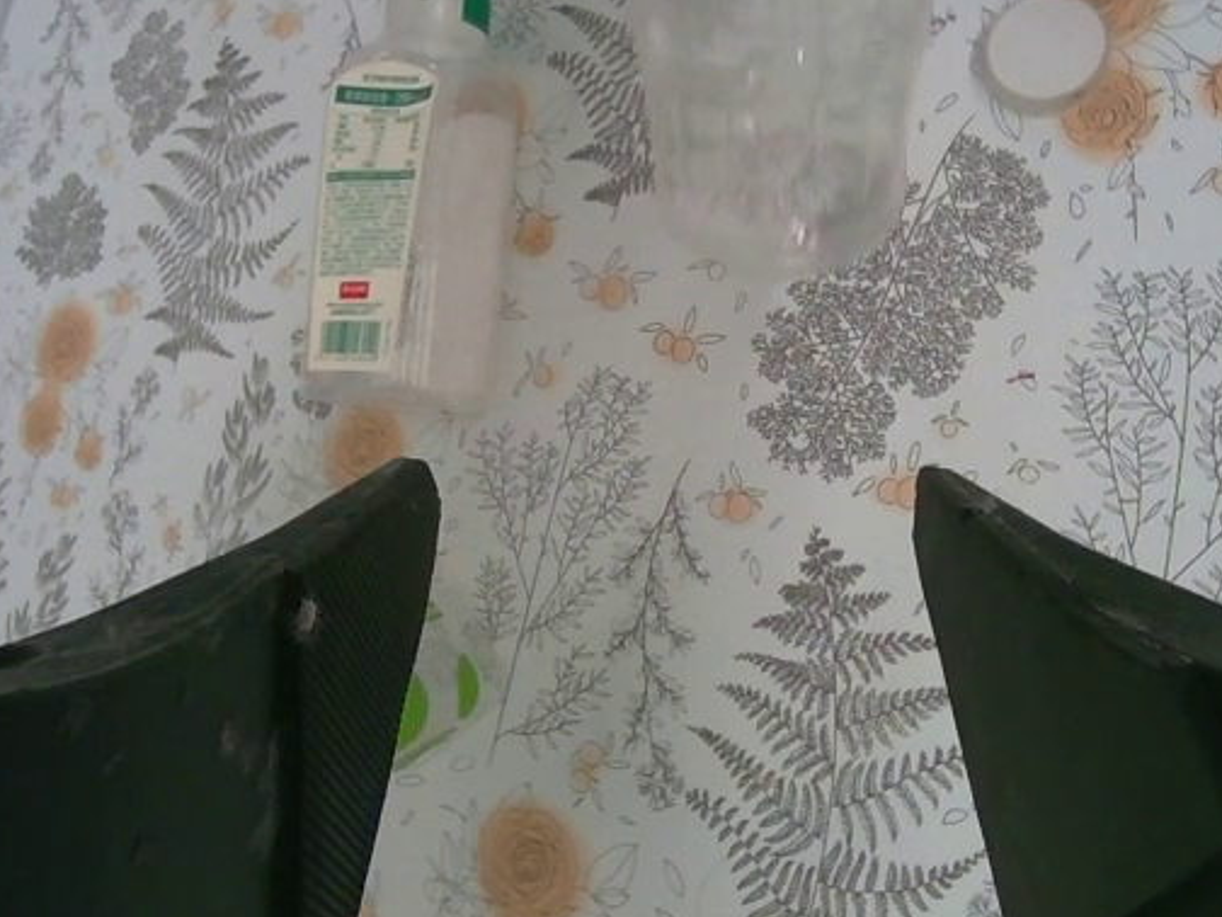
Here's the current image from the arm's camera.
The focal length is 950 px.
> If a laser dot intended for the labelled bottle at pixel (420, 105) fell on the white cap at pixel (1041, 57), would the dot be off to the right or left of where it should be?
right
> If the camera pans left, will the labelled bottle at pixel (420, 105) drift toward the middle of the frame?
yes
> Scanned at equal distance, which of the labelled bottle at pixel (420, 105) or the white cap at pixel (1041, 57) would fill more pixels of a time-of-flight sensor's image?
the labelled bottle
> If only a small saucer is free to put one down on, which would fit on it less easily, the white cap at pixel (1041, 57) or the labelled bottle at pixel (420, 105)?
the labelled bottle
